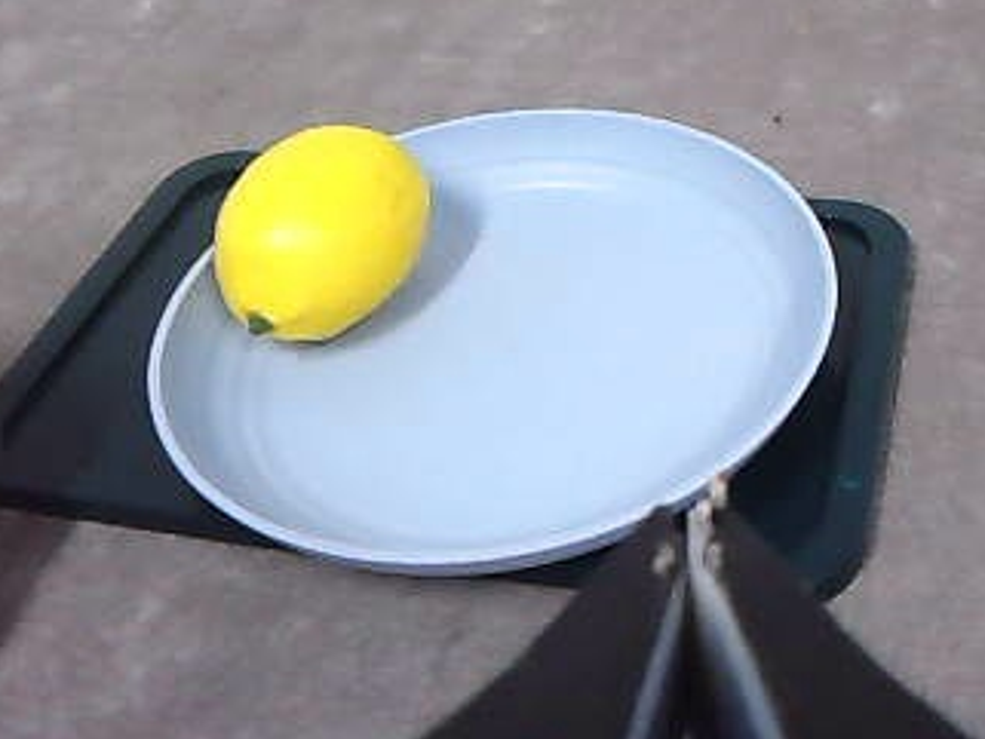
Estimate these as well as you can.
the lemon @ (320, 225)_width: 6 centimeters
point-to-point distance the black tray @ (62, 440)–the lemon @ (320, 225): 10 centimeters
